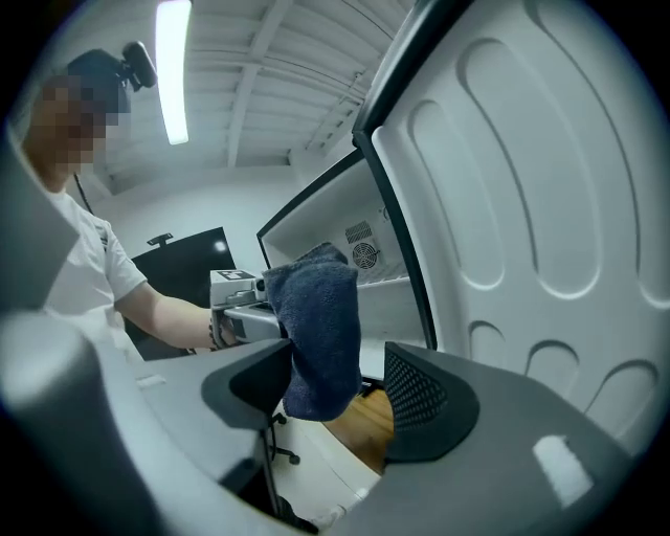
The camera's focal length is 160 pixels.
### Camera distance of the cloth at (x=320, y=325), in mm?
Its depth is about 86 millimetres.

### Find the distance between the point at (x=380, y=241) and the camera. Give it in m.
Maybe 0.446 metres.

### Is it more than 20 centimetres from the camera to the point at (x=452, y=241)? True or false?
false

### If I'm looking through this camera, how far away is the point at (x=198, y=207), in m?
1.502 metres or so.

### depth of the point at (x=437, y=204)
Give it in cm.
The depth is 11.3 centimetres.

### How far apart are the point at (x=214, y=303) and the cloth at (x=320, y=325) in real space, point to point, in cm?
Close to 17.4 centimetres.

